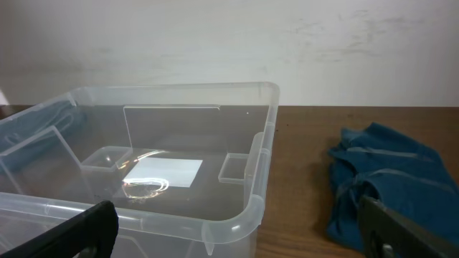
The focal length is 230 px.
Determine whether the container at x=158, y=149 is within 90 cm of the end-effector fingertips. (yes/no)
Yes.

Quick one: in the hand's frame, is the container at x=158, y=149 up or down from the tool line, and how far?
16.4 cm down.

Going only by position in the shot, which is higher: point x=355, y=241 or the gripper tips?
The gripper tips.

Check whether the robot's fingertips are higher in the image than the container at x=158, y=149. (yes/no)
No.

